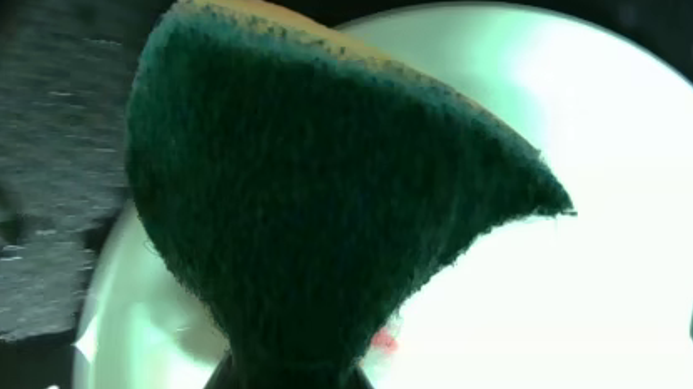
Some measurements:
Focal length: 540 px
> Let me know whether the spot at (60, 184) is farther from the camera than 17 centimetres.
nope
